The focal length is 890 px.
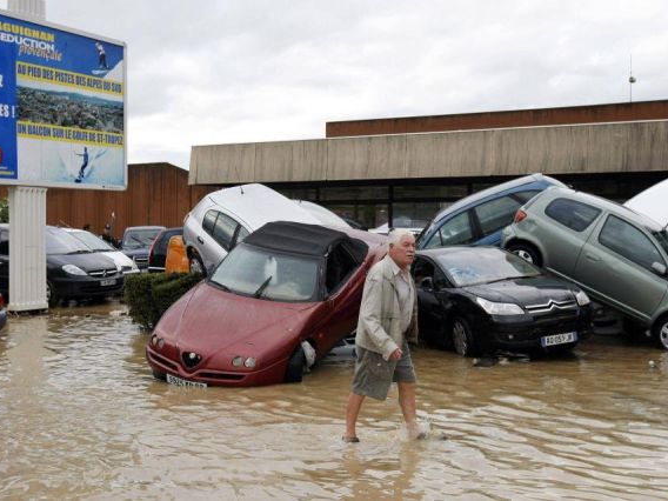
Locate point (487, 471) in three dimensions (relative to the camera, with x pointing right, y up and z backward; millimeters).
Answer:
(1095, -1573, -6329)

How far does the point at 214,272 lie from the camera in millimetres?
11275

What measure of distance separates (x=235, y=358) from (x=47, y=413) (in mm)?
1970

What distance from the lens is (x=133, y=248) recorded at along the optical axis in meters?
24.8

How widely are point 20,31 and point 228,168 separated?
1253 cm

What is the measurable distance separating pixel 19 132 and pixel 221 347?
922 centimetres

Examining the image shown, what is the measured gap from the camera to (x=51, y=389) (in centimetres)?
968

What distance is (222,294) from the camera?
1054 centimetres

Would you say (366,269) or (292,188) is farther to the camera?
(292,188)

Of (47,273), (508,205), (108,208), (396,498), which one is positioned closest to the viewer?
(396,498)

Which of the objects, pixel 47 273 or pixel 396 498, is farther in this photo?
pixel 47 273

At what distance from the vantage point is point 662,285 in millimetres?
12143

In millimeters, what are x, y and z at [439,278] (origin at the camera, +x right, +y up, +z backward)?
(1445, -379, -12178)

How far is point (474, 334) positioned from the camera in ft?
37.2

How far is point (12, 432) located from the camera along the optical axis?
767cm

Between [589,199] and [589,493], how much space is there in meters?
8.03

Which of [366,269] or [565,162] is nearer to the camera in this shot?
[366,269]

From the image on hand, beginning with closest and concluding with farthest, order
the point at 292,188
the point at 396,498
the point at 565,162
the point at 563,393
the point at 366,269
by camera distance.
the point at 396,498, the point at 563,393, the point at 366,269, the point at 565,162, the point at 292,188

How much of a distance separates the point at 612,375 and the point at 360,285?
315 centimetres

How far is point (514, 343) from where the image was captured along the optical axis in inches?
431

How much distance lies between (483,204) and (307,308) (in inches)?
224

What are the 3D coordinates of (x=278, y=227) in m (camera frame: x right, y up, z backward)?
(-0.75, 0.31, -11.90)

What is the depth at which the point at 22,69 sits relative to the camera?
1668 centimetres
